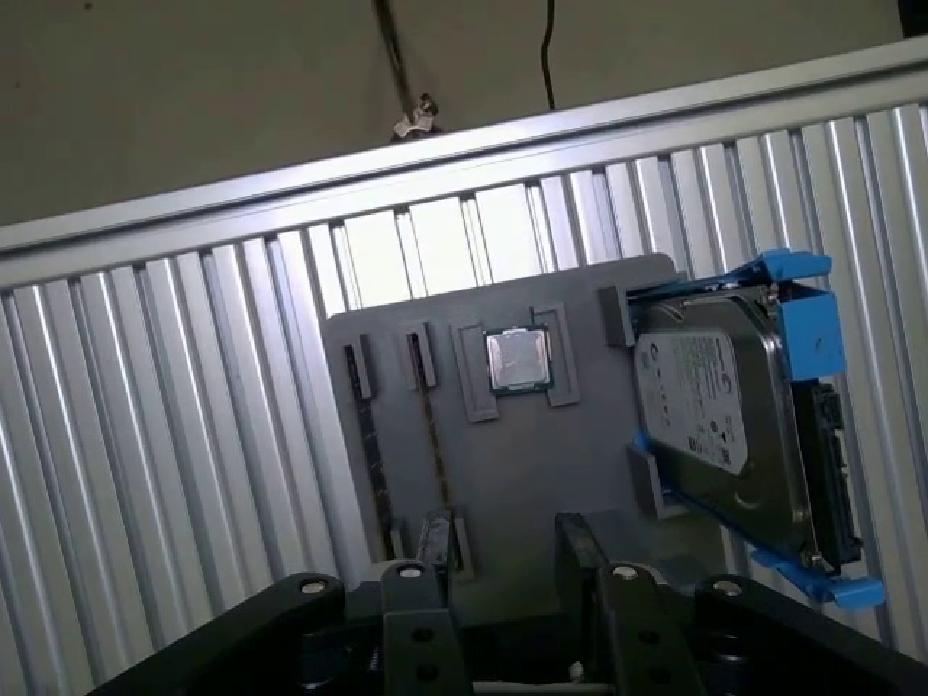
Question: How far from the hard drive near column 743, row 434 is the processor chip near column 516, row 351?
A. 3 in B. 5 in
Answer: B

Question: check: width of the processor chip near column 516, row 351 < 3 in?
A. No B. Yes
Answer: B

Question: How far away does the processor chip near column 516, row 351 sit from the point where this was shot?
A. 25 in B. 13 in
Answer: B

